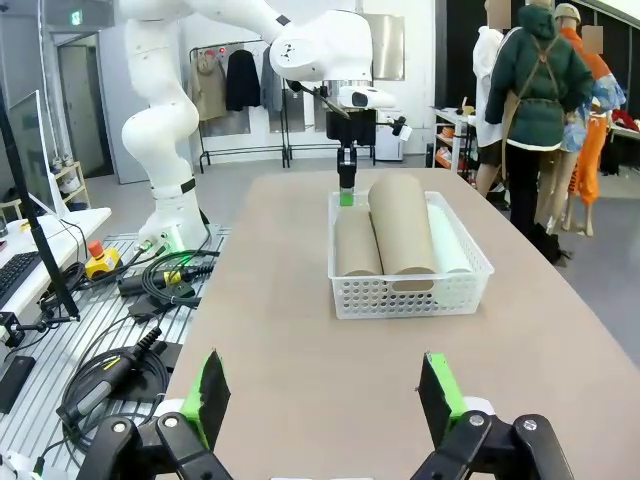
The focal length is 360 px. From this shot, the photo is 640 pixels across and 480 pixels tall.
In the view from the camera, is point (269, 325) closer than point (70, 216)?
Yes

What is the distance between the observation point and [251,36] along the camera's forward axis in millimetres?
3214

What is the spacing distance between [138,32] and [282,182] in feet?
1.766

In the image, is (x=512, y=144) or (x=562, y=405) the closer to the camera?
(x=562, y=405)

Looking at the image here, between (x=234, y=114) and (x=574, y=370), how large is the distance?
3.954 m

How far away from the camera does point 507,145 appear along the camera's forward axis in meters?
1.694

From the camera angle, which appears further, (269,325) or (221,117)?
(221,117)

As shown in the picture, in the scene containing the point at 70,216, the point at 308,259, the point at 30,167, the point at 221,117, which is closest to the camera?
the point at 308,259

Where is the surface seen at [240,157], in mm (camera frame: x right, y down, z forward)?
(-926, -1083, 3961)

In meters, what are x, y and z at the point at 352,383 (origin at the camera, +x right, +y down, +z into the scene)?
(0.033, 0.142, 0.379)

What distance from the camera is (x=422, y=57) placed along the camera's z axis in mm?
3335

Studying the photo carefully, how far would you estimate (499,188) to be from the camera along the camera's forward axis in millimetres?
2687

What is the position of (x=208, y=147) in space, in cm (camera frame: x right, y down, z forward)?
(-129.4, -120.1, 388.9)

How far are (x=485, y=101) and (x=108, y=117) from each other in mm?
3564

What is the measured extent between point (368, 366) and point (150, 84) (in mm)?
745

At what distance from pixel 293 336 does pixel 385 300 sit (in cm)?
12.5

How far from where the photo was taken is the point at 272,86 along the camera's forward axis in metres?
3.493

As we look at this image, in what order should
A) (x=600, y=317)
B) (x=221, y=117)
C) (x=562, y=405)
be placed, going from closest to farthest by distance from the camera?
(x=562, y=405) → (x=600, y=317) → (x=221, y=117)

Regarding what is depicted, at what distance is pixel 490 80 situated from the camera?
64.02 inches

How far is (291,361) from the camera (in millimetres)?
412

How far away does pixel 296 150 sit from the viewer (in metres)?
3.913

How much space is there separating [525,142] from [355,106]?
144.5 cm

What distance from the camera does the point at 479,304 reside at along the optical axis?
0.481 metres
